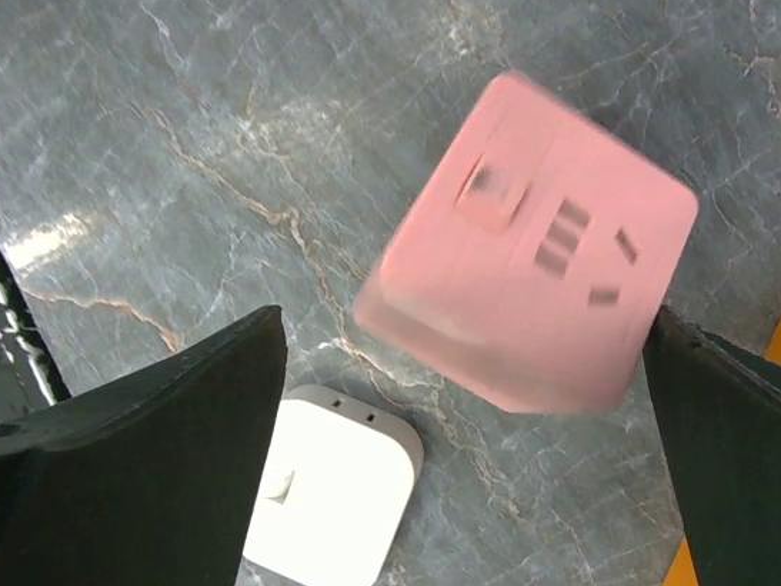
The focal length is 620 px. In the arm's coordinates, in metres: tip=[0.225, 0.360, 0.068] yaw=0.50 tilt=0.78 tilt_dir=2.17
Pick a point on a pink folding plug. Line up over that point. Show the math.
Pink folding plug: at (517, 282)
Where the gripper would land: (464, 317)
Error right in the picture ≈ 0.013 m
Error up in the picture ≈ 0.013 m
Picture right, in the arm's axes = (cos(yaw), sin(yaw)) = (cos(0.50), sin(0.50)) = (0.878, 0.479)
Picture up, in the arm's axes = (-sin(yaw), cos(yaw)) = (-0.479, 0.878)
Move = error right × picture right + error up × picture up = 0.013 × (0.878, 0.479) + 0.013 × (-0.479, 0.878) = (0.005, 0.018) m
Target = tip + move = (0.225, 0.360) + (0.005, 0.018) = (0.230, 0.378) m
Length of the move = √(0.005² + 0.018²) = 0.019 m
Lined up to begin with (within 0.02 m)? 0.019 < 0.02, so yes
